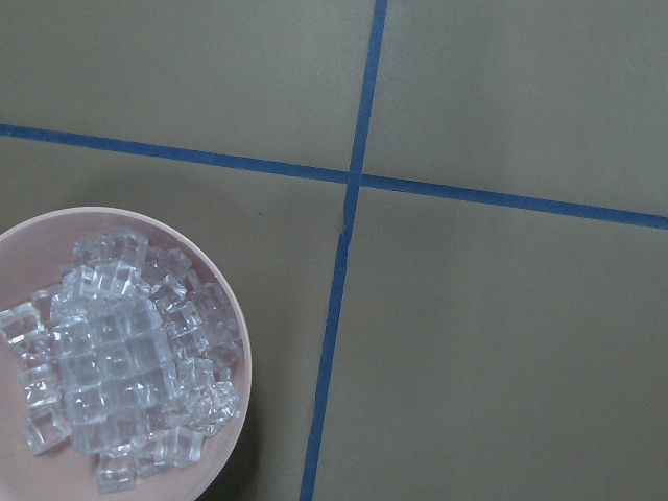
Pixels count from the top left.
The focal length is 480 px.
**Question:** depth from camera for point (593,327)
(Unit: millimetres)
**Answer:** around 383 mm

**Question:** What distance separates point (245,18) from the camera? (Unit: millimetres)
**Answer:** around 404 mm

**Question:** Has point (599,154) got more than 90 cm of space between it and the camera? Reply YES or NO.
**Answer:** NO

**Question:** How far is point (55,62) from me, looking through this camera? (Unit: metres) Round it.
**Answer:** around 0.41 m

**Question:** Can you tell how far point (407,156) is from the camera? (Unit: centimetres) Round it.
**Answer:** around 39 cm

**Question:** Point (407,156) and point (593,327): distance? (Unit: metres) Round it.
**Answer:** around 0.20 m

